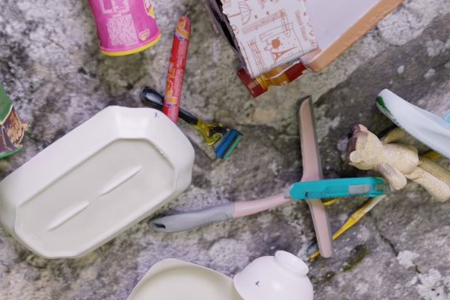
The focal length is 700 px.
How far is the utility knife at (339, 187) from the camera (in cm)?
93.0
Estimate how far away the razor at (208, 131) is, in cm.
87.4
